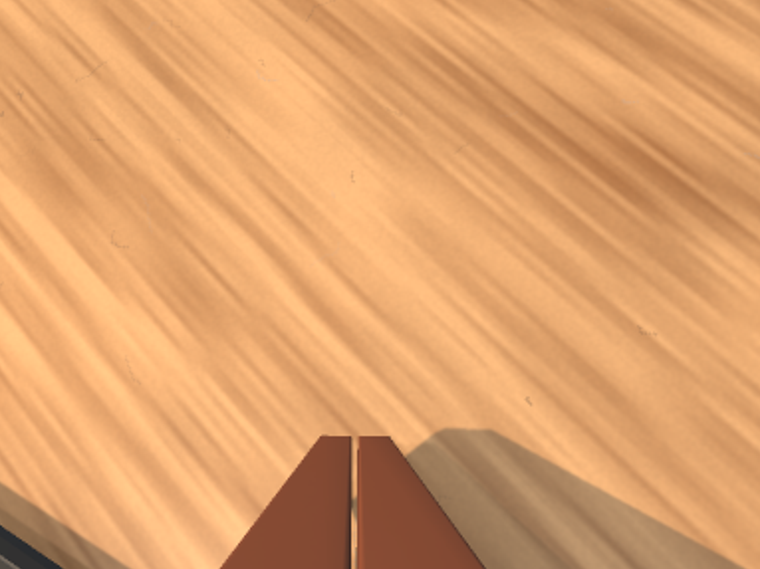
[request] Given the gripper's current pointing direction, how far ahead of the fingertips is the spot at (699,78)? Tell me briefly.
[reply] 4.1 cm more.
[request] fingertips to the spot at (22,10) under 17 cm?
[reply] yes
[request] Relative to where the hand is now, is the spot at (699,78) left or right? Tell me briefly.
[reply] Right, no doubt.
